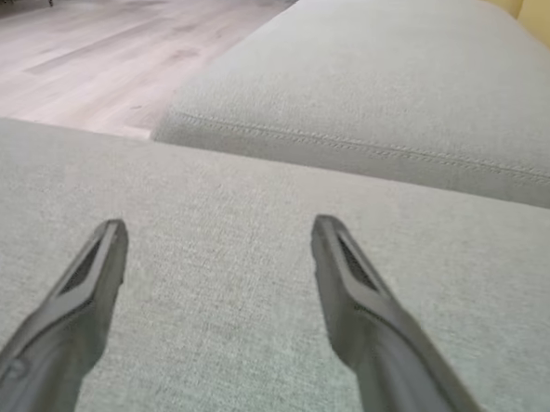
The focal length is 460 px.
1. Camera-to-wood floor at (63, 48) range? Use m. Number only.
1.90
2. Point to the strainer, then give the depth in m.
No strainer in this image.
